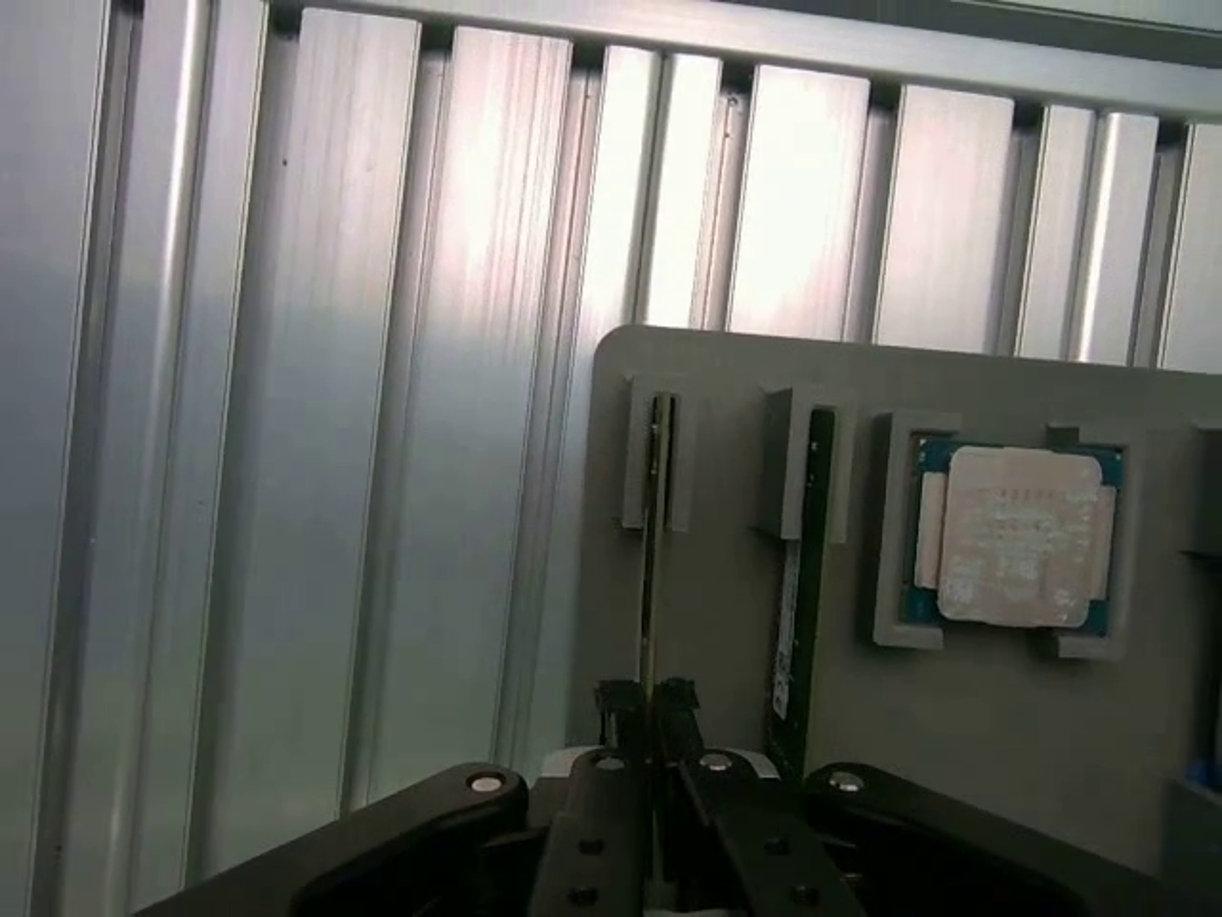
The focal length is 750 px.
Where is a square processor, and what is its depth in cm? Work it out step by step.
Location: (1016, 520)
Edge pixels: (920, 528), (1110, 545)
Span in the image = √((1110 − 920)² + (545 − 528)²) = 191 px
True span ≈ 4.8 cm
Depth = focal length × true span / span in the image = 750 × 4.8 / 191 = 18.8 cm
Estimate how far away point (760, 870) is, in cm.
7.8
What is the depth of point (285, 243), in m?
0.20
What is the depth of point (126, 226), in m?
0.20
